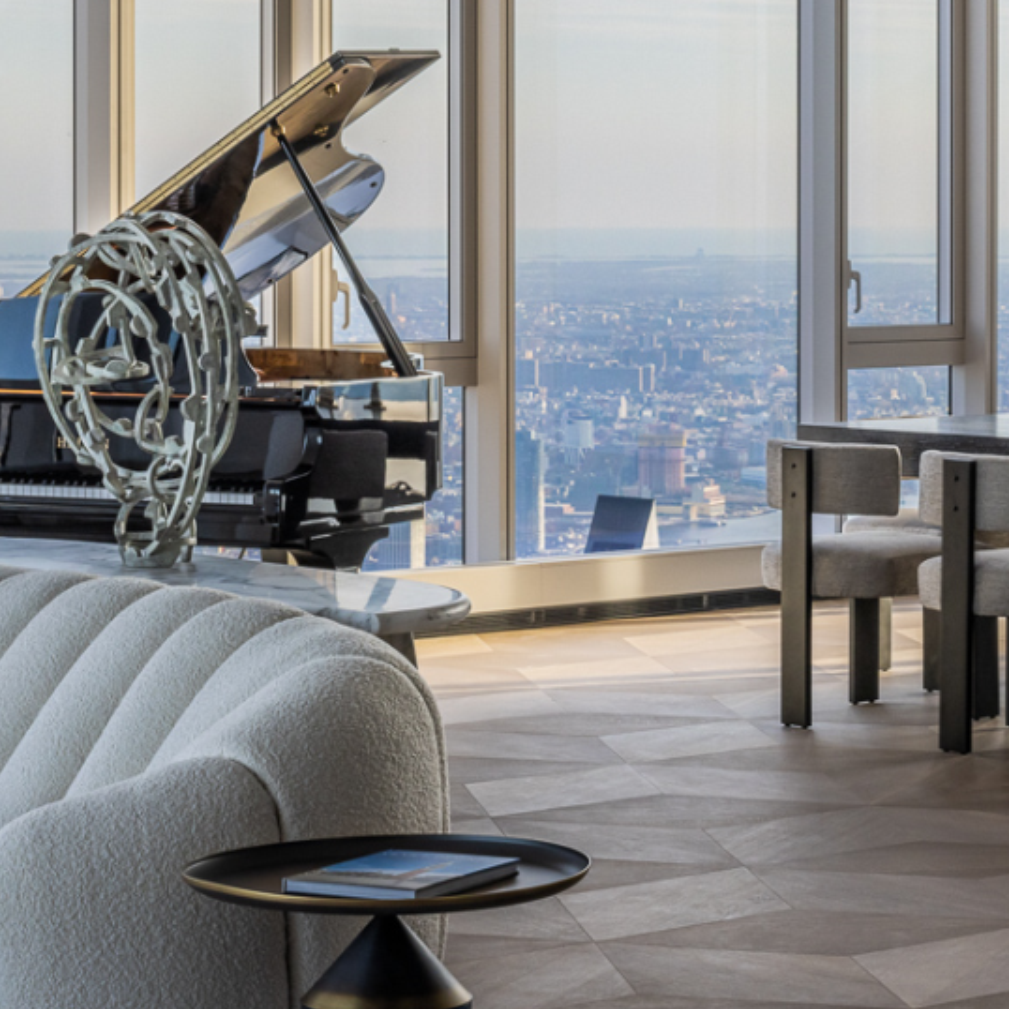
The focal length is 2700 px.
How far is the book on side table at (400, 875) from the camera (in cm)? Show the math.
Opposite edges: (287, 878), (513, 876)
Physical size ≈ 29.5 cm
Apparent size = √((513 - 287)² + (878 - 876)²) = 226 px
Depth = focal length · physical size / apparent size = 2700 · 29.5 / 226 = 352.4 cm
